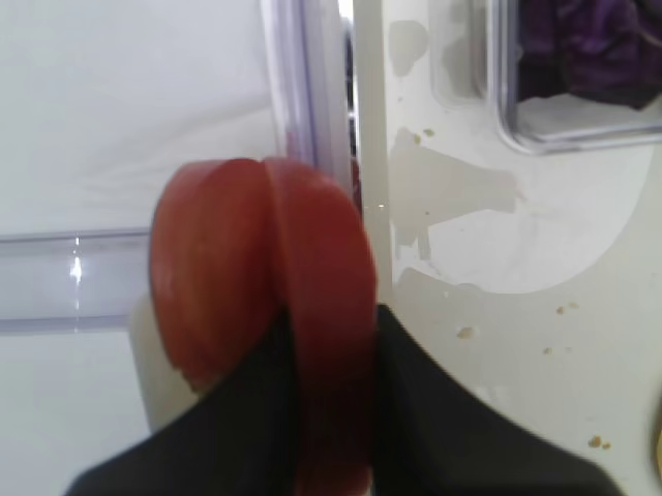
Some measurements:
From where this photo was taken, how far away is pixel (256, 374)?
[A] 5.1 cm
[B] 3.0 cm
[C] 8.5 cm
C

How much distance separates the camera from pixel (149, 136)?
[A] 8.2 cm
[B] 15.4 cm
B

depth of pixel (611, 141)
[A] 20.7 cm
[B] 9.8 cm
B

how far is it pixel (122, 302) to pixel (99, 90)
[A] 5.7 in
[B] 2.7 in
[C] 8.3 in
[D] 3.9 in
B

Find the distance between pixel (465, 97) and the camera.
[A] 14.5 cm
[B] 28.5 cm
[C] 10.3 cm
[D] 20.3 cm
A

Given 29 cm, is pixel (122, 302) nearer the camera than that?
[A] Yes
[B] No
A

